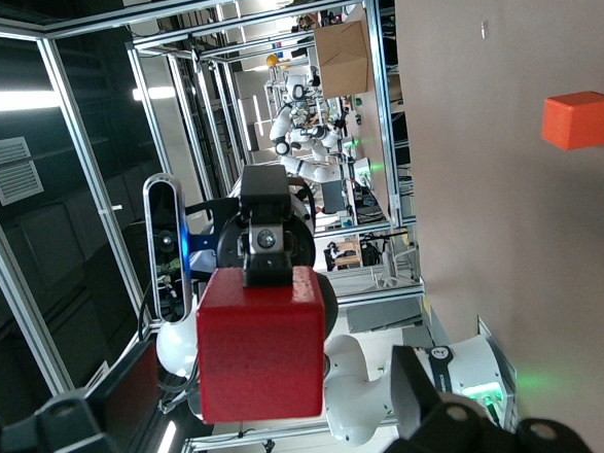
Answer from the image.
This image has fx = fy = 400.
lateral move to align with the orange cube (cm) ... right by 30.4
left/right shift for the red block located at (260, 335) (cm) ... left by 0.8
the orange cube up/down from approach axis (gripper frame) (cm) ... up by 12.3
the red block located at (260, 335) forward offset from the gripper tips along the tool axis (cm) ... 1.7
the orange cube forward separation from the jaw tips along the tool axis (cm) ... 26.5
